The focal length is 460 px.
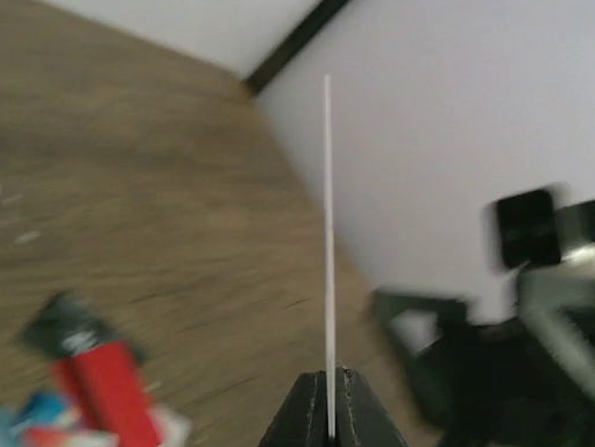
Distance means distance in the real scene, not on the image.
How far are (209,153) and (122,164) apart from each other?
156mm

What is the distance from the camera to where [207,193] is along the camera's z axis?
0.575 metres

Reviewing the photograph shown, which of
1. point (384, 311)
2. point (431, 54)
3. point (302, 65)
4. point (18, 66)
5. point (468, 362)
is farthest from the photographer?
point (302, 65)

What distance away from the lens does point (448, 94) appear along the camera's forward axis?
71.6 cm

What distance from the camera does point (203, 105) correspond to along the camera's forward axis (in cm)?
70.0

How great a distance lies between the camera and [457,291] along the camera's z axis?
711 millimetres

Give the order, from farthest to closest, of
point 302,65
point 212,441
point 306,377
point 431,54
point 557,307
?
point 302,65, point 431,54, point 212,441, point 557,307, point 306,377

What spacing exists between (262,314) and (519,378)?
341mm

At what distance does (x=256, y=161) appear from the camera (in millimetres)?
720

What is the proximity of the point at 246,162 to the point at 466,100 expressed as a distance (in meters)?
0.356

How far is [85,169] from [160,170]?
0.095 m

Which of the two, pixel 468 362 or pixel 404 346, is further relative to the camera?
pixel 468 362

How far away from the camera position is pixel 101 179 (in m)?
0.460

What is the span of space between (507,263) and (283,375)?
1.003ft

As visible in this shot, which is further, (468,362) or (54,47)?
(54,47)

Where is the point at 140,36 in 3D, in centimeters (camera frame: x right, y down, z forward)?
(-22.9, -27.3, 68.5)

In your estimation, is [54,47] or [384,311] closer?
[384,311]

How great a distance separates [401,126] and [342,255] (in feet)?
0.779

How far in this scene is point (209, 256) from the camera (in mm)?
508

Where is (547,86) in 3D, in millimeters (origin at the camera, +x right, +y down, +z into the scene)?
(365, -200, 641)

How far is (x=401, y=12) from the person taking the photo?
0.755 m

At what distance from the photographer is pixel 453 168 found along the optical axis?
2.342 feet

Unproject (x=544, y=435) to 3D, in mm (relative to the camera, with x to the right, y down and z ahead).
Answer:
(101, 87, 177)
